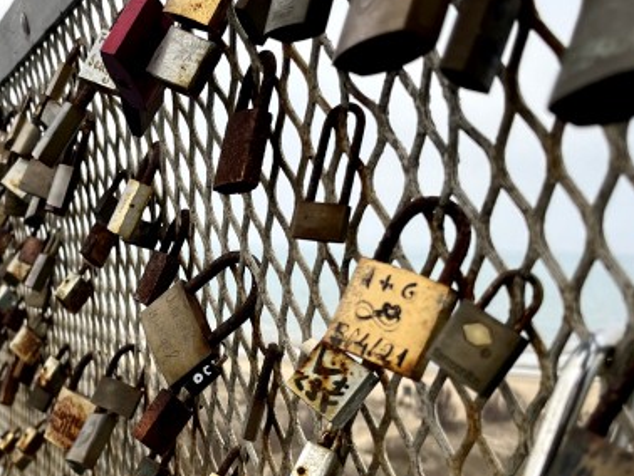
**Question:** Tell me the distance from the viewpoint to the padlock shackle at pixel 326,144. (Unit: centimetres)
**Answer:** about 37.9 cm

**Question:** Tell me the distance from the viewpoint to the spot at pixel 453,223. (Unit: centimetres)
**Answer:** about 33.6 cm

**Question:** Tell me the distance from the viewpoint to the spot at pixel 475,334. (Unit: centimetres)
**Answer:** about 30.0 cm

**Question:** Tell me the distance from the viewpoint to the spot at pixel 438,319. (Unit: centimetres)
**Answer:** about 30.8 cm

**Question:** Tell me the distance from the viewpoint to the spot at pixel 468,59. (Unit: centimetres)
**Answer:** about 28.0 cm

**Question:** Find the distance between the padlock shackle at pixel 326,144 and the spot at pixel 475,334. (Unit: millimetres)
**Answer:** about 104 mm

